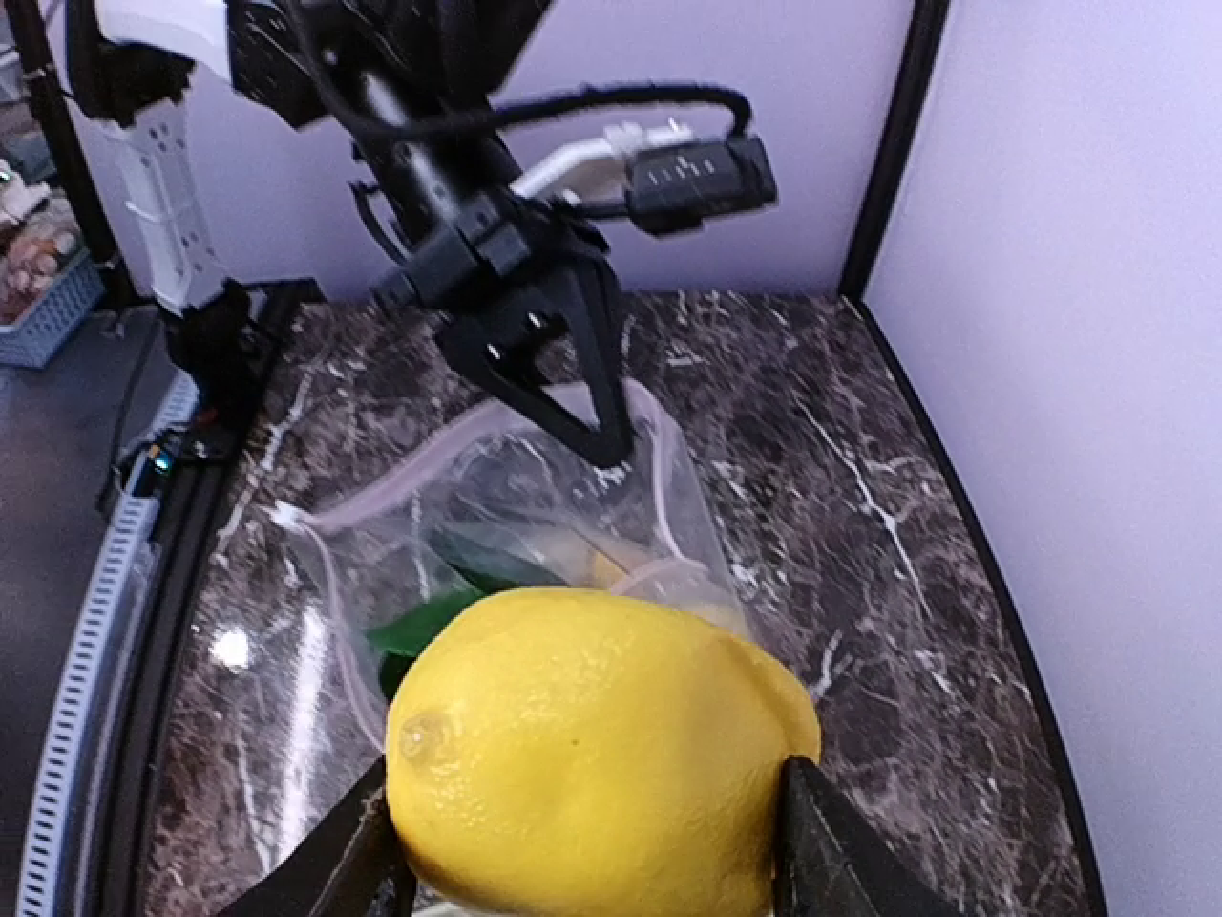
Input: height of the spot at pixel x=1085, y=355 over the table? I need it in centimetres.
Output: about 20 cm
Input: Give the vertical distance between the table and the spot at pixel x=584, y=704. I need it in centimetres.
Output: about 37 cm
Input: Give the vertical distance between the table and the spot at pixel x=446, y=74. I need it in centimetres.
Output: about 38 cm
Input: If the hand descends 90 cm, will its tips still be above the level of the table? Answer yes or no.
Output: no
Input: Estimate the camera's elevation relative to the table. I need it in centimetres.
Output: about 45 cm
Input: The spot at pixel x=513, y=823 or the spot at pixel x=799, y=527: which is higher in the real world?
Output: the spot at pixel x=513, y=823
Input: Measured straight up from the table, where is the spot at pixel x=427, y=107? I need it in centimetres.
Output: about 37 cm
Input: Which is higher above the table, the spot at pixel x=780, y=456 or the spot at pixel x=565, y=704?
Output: the spot at pixel x=565, y=704
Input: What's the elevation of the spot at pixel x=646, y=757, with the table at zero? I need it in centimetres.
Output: about 37 cm
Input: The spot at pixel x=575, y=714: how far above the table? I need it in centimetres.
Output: about 37 cm
